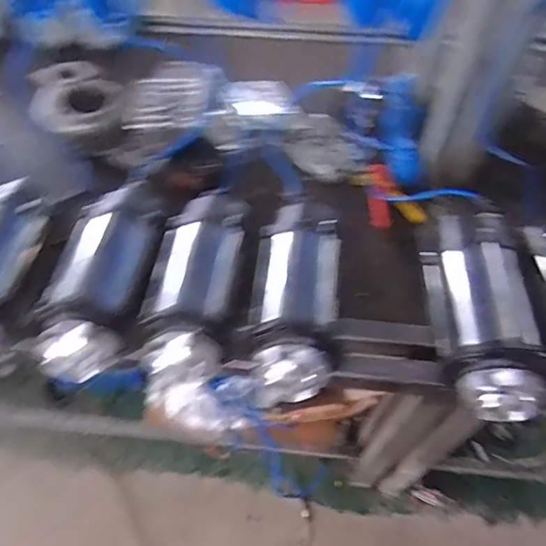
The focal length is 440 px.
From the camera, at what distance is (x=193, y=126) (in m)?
0.988

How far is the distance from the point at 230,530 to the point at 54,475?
517 millimetres

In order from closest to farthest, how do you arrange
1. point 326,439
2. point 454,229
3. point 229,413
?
point 454,229
point 229,413
point 326,439

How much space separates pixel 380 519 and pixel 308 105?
1151mm

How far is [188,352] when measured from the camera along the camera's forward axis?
583mm

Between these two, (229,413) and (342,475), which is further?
(342,475)

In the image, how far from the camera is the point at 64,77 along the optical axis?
1010 millimetres

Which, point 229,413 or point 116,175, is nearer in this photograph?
point 116,175

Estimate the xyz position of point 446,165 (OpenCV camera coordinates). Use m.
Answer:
(0.337, -0.210, 0.858)

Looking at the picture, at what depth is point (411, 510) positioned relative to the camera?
1.281 meters

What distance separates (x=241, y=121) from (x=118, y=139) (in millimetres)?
272

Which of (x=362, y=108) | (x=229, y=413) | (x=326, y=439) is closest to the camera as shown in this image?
(x=362, y=108)

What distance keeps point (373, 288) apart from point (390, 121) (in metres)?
0.419

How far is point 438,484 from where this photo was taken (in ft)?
4.263

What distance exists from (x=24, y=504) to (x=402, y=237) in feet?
3.966

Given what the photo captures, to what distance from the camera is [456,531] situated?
49.30 inches

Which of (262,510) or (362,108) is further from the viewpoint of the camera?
(262,510)

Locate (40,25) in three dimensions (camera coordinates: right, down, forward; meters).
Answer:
(-0.644, -0.687, 1.224)

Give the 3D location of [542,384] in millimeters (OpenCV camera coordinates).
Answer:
(334, 138, 546)

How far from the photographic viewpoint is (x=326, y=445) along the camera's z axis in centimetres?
120.2

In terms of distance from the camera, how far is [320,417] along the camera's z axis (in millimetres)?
1240

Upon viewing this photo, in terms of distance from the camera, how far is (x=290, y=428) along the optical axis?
1.198 m

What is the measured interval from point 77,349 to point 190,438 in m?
0.719
